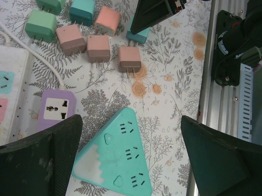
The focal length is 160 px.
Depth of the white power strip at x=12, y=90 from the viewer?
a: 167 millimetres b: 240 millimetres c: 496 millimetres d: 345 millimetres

b

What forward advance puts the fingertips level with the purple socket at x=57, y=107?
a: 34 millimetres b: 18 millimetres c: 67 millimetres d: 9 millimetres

c

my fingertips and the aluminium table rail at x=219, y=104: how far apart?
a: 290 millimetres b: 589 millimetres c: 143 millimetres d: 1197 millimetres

a

